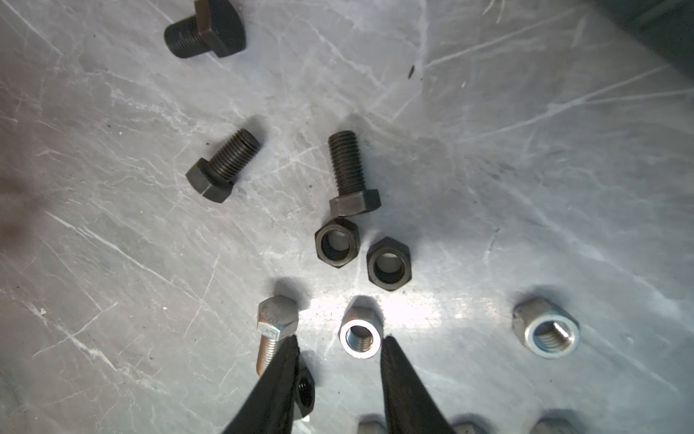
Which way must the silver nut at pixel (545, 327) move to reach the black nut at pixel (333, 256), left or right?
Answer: Left.
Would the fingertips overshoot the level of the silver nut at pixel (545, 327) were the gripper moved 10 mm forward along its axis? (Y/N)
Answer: N.
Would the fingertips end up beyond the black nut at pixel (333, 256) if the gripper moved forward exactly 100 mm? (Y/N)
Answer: Y.
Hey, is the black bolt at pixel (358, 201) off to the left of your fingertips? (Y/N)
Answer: N.
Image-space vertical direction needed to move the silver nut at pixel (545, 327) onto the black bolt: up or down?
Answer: Up.
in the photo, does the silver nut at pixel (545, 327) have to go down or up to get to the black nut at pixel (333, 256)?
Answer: Up.
